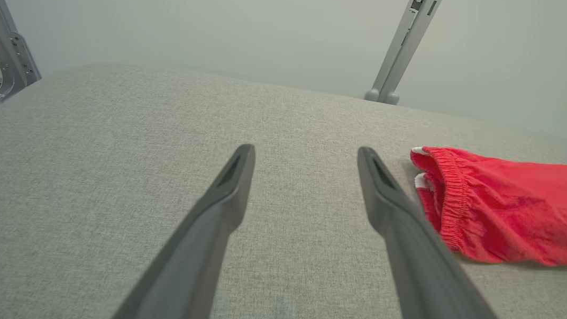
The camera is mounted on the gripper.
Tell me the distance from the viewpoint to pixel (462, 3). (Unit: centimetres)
approximately 54.3 centimetres
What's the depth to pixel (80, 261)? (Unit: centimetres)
approximately 19.1 centimetres
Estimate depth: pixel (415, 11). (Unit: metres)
approximately 0.565 metres
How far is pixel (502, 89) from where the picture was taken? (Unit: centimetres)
approximately 69.2 centimetres
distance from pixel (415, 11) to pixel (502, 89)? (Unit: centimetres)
approximately 38.4 centimetres
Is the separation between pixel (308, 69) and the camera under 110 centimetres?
yes
